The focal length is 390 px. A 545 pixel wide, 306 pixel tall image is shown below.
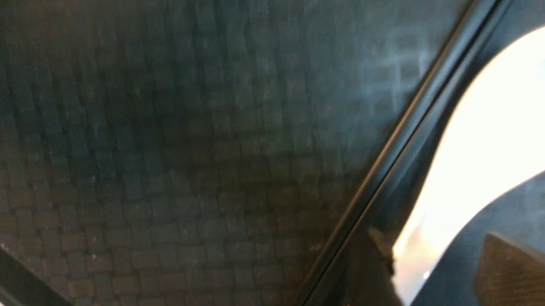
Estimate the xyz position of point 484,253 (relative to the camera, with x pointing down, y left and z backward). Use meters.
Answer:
(0.027, -0.057, -0.105)

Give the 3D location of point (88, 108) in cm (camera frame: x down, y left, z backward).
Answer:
(-1.9, 7.8, -17.0)

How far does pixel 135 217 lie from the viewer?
0.561 feet

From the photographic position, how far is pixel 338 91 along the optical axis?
152 mm

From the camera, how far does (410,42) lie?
5.78 inches

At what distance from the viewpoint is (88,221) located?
0.17 meters

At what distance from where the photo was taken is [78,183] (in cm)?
17.4

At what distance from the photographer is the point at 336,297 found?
6.27 inches

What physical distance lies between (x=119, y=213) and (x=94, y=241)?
1.8 centimetres

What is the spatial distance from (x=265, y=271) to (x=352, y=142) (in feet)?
0.21

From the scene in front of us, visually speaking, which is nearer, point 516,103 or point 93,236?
point 516,103

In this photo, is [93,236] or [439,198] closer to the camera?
[439,198]

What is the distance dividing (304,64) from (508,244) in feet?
0.30

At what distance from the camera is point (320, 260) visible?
15.9cm

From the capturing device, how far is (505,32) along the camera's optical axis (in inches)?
5.54

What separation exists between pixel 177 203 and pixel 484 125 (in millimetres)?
123

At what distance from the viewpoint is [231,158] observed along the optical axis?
162 millimetres

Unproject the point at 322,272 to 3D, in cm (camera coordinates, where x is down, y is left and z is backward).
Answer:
(4.9, -2.1, -15.9)

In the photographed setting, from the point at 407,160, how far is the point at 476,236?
0.04 metres

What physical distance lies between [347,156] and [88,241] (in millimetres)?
119
